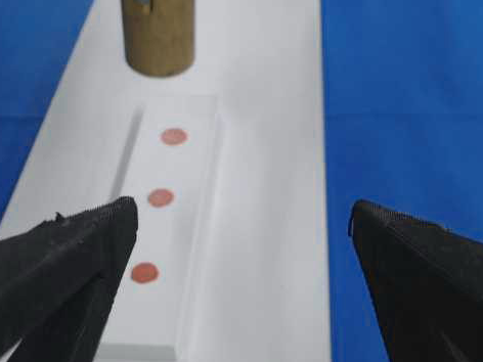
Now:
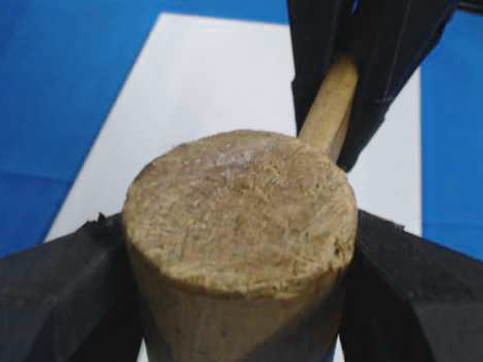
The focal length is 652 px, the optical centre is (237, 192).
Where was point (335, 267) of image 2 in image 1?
moved
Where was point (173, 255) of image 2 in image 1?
moved
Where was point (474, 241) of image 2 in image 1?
[363, 123]
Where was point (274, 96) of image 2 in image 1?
[201, 36]
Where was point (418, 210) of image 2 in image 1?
[319, 105]
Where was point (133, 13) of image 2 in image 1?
out of view
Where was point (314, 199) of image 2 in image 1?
moved
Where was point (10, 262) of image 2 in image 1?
on the gripper
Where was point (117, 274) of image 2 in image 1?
on the gripper
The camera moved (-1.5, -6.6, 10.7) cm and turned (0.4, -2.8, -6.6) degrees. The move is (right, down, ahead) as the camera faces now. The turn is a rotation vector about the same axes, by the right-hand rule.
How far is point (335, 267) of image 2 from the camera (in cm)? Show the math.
In image 1: it moved, so can't triangulate
Depth by eye: about 10.4 cm
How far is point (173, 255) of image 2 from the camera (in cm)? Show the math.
In image 1: it moved, so can't triangulate
Depth by eye: about 10.5 cm
